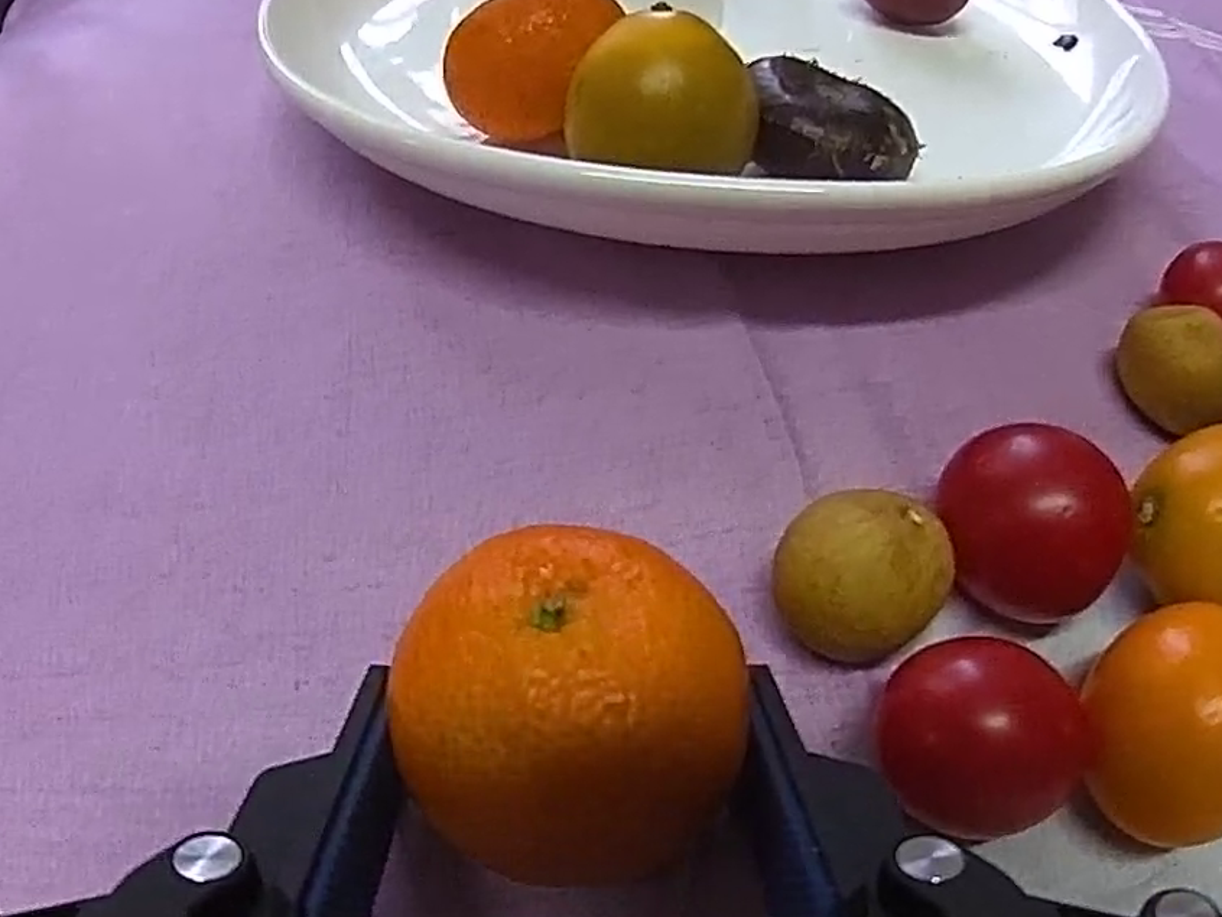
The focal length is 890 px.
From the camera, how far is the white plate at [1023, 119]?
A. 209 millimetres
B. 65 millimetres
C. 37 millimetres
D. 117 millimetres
A.
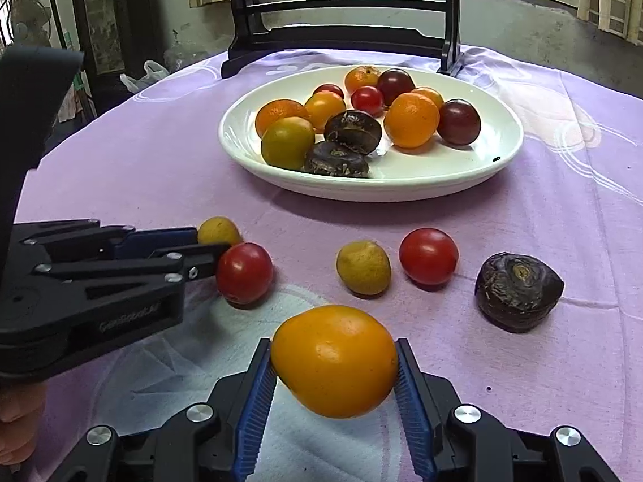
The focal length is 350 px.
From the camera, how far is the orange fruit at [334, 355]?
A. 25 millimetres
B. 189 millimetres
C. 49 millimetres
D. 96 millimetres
D.
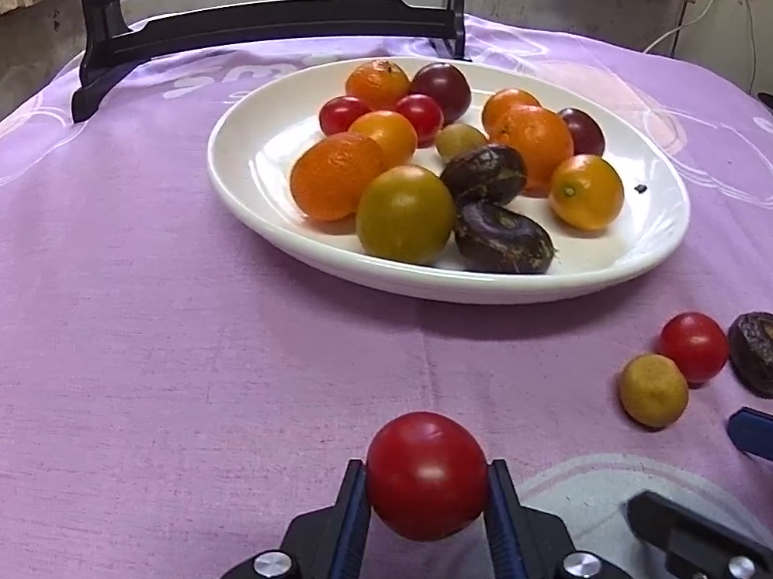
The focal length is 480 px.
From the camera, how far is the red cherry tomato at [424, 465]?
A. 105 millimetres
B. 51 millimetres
A.
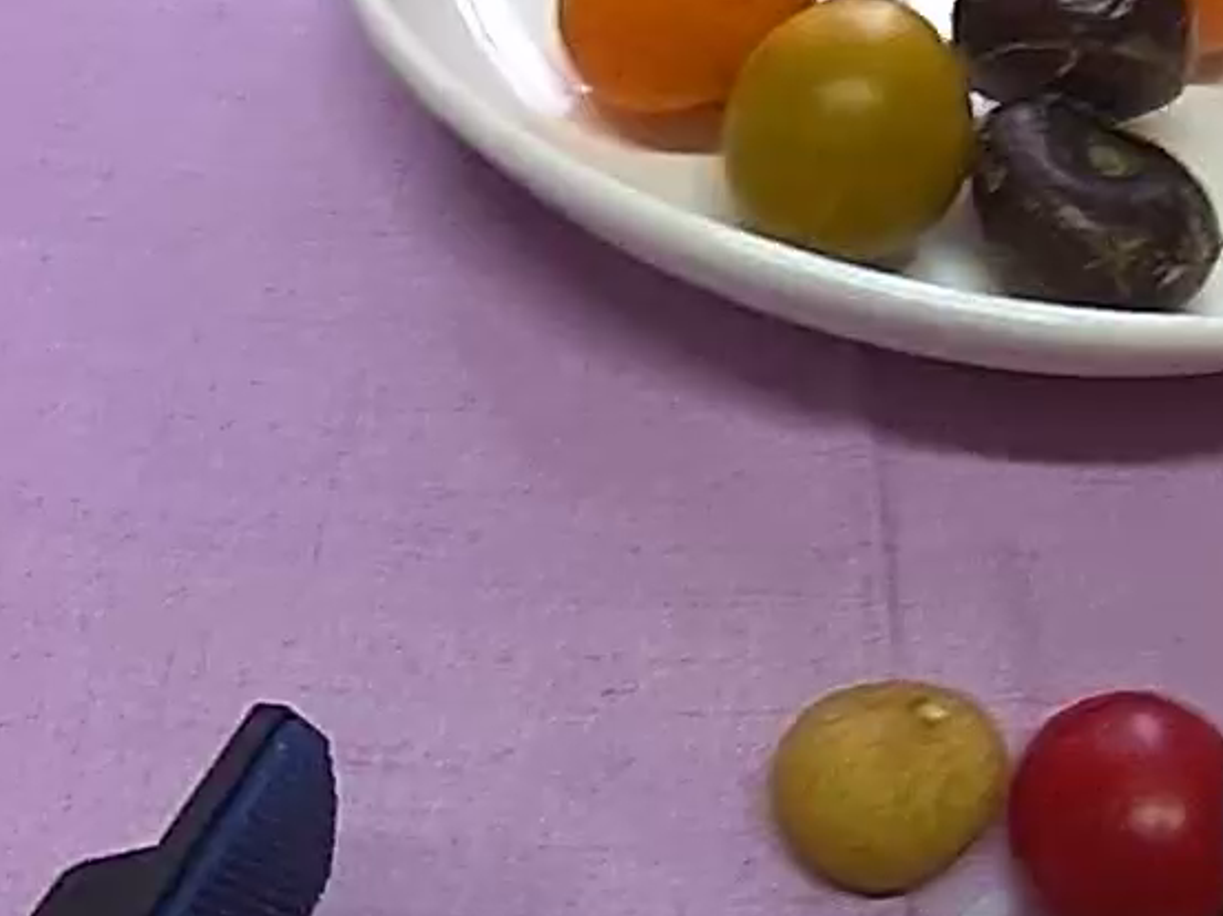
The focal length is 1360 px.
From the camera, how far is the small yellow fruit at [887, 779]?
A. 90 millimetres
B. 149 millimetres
B.
